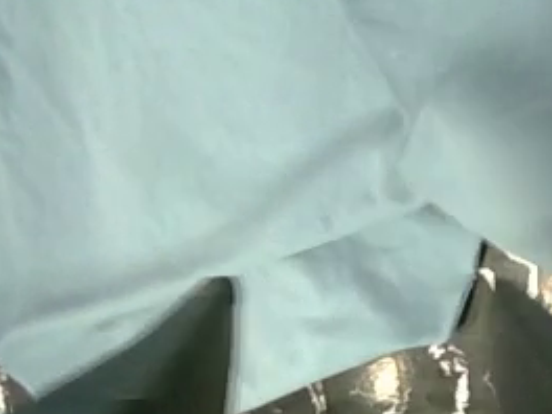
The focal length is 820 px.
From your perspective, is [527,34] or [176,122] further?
[176,122]

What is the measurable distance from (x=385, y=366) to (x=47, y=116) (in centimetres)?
27.0

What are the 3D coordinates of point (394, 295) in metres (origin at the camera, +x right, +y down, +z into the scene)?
(0.057, 0.042, 0.387)

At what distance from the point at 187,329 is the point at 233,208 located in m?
0.323

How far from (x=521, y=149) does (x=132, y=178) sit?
0.262 meters

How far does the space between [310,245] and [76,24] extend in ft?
0.648

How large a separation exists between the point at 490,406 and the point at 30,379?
0.345 meters

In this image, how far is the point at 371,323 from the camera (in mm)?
399

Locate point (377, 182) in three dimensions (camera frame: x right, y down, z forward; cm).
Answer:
(4.8, -1.1, 37.8)

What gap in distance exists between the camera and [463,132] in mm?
306

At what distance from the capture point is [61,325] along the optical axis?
21.74 inches

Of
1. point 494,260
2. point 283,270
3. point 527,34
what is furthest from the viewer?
point 283,270

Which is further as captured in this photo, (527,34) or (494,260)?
(494,260)

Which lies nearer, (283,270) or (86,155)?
(283,270)

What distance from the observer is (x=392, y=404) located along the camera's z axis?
411mm

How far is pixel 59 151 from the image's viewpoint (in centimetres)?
53.1

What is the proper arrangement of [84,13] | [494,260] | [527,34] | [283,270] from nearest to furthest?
[527,34], [494,260], [283,270], [84,13]

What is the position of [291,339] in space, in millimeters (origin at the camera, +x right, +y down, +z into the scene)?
(9, 70, 439)

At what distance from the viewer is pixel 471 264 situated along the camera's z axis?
354mm

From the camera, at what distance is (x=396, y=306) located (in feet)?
1.268

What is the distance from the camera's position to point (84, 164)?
516mm

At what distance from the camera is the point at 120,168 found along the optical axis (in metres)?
0.493

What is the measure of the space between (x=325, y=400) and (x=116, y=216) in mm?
171
